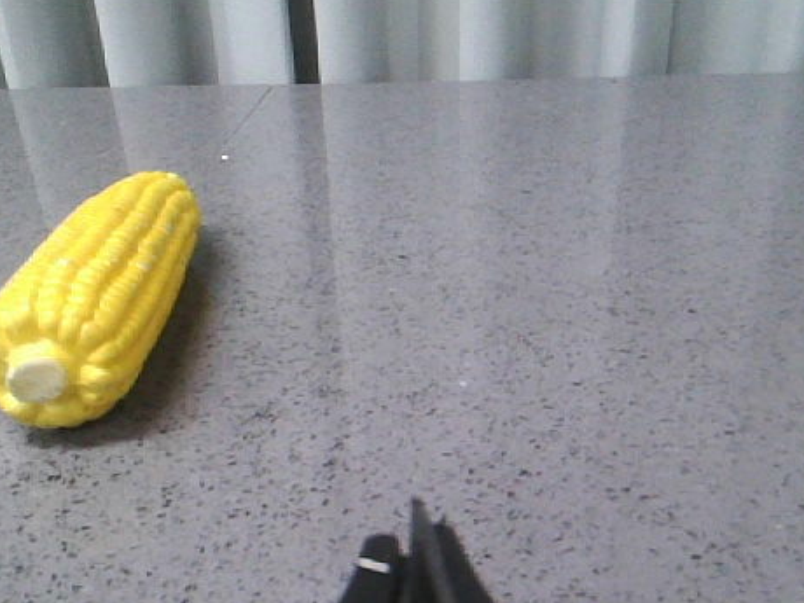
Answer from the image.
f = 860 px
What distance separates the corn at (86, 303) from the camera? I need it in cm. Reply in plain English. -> From the viewpoint of this photo, the corn at (86, 303) is 25.7 centimeters away.
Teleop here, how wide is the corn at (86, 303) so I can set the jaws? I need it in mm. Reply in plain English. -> The width of the corn at (86, 303) is 52 millimeters.
